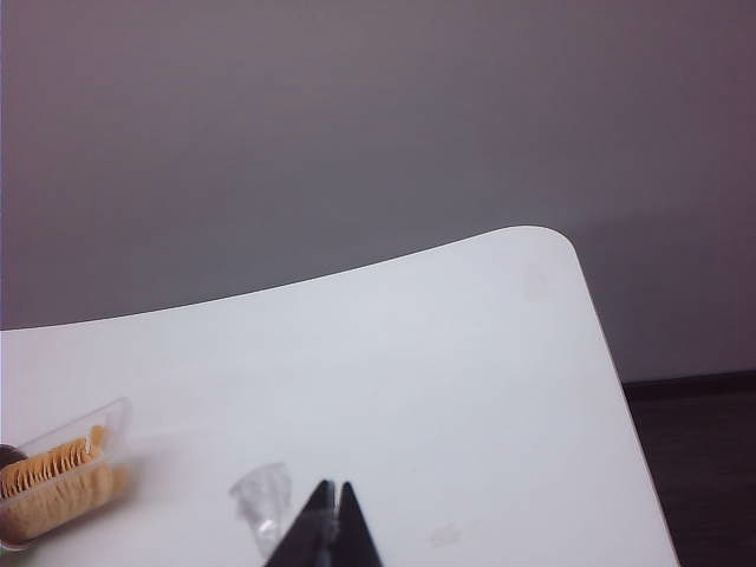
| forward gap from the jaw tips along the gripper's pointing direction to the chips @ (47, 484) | 153 mm |
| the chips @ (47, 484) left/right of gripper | left |
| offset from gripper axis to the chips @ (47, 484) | left by 205 mm / down by 202 mm |
